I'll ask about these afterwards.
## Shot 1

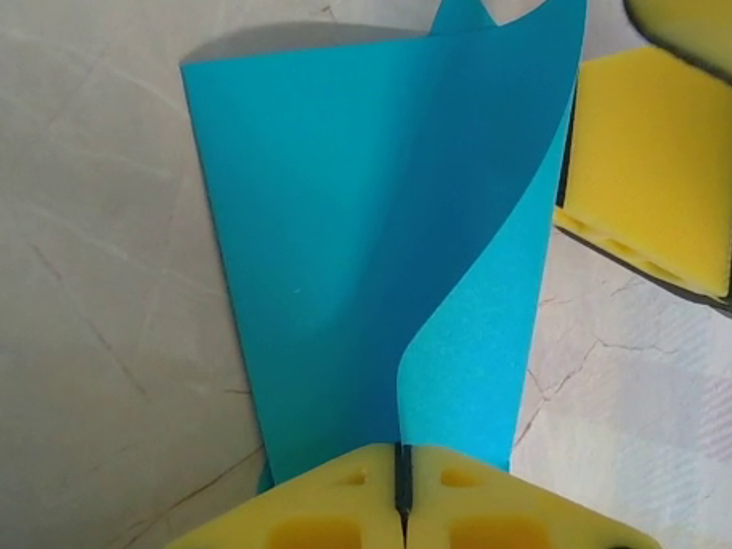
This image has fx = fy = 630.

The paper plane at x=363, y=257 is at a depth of 8.7 cm.
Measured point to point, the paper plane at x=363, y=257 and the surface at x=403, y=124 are 2.0 cm apart.
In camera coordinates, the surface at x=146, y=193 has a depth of 7.4 cm.
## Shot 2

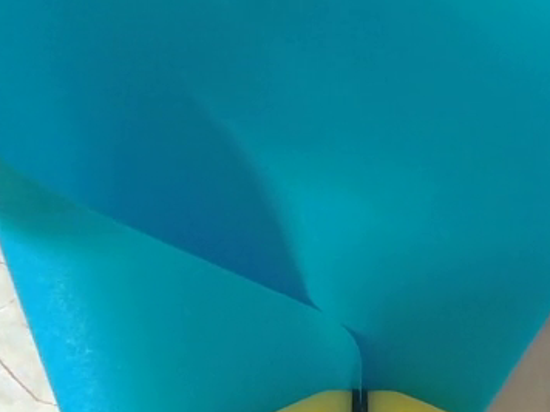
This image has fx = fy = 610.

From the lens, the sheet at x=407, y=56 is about 8.1 cm away.
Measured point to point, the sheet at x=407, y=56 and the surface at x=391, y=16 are 0.6 cm apart.
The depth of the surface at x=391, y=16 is 8.0 cm.
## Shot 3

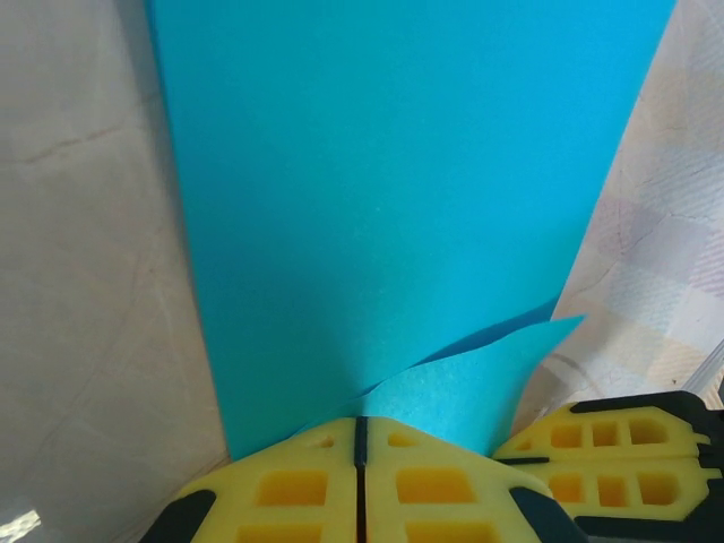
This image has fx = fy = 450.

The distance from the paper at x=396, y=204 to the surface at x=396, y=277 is 1.5 cm.
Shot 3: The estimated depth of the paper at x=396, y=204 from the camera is 7.4 cm.
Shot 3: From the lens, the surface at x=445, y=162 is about 7.7 cm away.
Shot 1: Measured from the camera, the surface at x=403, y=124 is 8.8 cm away.
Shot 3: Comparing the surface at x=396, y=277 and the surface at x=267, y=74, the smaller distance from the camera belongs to the surface at x=267, y=74.
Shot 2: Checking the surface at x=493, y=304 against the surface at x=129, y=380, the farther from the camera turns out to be the surface at x=129, y=380.
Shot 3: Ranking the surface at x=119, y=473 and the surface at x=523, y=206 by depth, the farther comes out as the surface at x=523, y=206.
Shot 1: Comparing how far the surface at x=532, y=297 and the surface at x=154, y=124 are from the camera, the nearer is the surface at x=154, y=124.
